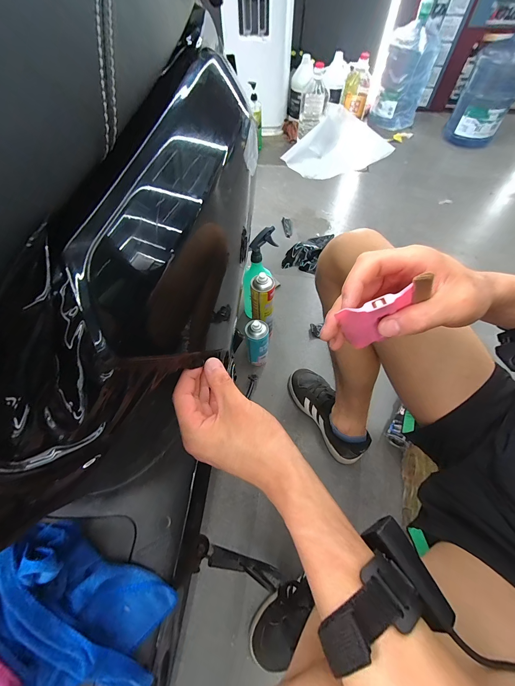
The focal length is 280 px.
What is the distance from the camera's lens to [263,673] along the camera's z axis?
0.517m

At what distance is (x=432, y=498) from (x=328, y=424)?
272mm

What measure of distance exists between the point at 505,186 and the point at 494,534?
187.1cm

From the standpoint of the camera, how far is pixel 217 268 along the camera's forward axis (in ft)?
1.350

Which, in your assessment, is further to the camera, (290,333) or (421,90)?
(421,90)

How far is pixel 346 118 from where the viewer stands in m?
1.591

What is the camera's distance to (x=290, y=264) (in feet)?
3.644

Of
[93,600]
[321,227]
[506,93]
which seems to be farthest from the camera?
[506,93]

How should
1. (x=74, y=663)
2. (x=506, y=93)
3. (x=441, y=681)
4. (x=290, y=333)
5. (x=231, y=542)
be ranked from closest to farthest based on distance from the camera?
1. (x=441, y=681)
2. (x=74, y=663)
3. (x=231, y=542)
4. (x=290, y=333)
5. (x=506, y=93)

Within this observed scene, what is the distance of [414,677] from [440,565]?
21.8 centimetres

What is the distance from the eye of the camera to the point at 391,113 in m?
1.702

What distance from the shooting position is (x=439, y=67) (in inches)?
67.63

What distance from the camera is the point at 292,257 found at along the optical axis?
1108 mm

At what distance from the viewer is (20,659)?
0.253 metres

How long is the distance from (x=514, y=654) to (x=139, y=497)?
382mm

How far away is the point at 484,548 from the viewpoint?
34.4cm

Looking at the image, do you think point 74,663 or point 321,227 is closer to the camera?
point 74,663

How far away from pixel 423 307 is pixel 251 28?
189.1cm

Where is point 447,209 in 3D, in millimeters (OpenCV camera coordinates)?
(913, -641, 1322)

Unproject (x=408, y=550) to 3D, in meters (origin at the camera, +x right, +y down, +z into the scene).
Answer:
(0.122, 0.167, 0.222)

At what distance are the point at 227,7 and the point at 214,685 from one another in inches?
90.78

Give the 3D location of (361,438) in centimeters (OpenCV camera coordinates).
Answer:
(24.4, 22.4, 64.2)

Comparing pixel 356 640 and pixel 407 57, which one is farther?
pixel 407 57
